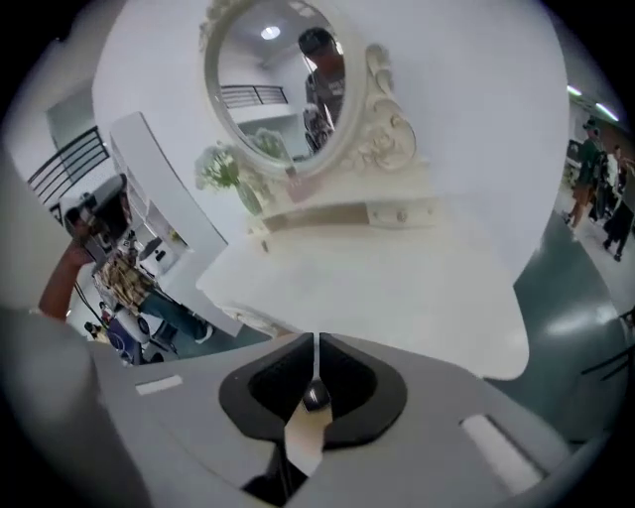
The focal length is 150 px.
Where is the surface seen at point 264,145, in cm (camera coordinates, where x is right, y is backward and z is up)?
(-20.0, -47.0, 42.0)

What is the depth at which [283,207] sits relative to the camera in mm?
486

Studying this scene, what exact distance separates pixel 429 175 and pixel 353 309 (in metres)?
0.396

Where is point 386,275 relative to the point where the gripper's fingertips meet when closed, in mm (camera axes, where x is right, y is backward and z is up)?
(139, -166, 17)

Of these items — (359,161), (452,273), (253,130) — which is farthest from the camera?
(253,130)

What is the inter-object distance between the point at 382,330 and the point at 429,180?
0.401m

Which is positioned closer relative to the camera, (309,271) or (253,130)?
(309,271)

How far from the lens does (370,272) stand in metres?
0.292

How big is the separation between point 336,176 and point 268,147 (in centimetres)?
29.4

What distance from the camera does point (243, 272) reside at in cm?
47.4

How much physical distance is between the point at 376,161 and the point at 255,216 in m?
0.451

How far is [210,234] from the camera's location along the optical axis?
41.10 inches

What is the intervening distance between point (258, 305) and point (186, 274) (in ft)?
3.239

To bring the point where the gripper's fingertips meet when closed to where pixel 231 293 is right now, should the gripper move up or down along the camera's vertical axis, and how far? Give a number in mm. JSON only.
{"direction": "down", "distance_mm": 59}

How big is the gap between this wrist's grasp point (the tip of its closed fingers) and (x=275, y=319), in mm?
218

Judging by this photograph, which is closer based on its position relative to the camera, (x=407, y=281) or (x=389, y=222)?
(x=407, y=281)

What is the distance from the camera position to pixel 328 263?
0.355 meters

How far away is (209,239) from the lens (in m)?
1.042

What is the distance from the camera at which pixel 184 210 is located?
84.4 centimetres

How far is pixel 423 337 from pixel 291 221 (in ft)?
1.857

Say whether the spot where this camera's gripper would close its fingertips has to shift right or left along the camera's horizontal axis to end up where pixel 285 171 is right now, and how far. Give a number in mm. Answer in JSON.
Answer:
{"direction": "left", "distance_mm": 93}

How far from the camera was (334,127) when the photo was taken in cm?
33.3

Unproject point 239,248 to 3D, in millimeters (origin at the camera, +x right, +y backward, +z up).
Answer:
(-348, -623, 37)

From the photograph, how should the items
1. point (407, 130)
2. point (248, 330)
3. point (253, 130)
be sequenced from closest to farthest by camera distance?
1. point (407, 130)
2. point (253, 130)
3. point (248, 330)

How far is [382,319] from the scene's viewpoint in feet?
0.712

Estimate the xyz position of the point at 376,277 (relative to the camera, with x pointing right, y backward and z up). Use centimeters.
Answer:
(11.4, -27.8, -4.0)

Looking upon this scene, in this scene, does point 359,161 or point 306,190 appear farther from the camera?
point 306,190
